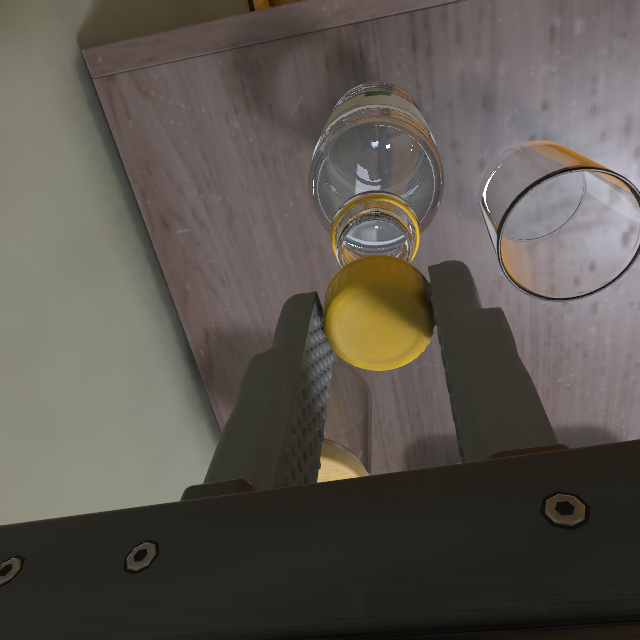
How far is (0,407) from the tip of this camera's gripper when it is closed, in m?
0.215

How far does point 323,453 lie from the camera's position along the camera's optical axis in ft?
1.180

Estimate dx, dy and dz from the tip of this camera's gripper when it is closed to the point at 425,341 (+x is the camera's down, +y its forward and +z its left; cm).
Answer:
(1.0, -1.0, -1.2)

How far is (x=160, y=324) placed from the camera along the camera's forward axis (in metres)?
0.439

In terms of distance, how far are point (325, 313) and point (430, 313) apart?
28 mm

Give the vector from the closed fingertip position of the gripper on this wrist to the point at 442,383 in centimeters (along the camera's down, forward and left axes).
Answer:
(6.0, 31.0, -9.1)

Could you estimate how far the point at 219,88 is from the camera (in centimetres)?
35.4

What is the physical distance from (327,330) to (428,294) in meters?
0.029

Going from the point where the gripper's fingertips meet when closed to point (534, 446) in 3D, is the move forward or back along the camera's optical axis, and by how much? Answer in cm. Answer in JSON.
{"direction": "back", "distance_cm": 7.3}

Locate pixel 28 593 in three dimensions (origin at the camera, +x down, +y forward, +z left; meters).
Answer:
(0.035, 0.066, 0.037)

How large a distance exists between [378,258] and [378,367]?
0.101ft

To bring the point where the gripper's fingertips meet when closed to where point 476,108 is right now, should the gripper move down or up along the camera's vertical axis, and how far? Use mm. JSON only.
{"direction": "up", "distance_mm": 137}

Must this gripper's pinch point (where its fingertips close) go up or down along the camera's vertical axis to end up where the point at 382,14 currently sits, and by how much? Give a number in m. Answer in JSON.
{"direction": "up", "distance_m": 0.186}

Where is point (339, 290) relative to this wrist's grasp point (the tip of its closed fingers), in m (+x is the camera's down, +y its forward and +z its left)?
(-0.004, -0.014, 0.012)

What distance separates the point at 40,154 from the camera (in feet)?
1.029

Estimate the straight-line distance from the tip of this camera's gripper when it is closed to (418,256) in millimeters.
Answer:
261

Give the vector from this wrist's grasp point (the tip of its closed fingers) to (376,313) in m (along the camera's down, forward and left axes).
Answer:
(0.002, -0.013, 0.002)

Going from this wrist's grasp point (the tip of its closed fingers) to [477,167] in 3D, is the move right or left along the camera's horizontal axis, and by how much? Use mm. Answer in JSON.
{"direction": "right", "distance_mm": 93}

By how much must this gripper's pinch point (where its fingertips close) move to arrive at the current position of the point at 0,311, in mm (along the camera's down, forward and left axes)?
(-1, 118, 182)

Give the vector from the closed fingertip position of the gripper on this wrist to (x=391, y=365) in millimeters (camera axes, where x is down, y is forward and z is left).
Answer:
(16, -5, -3)
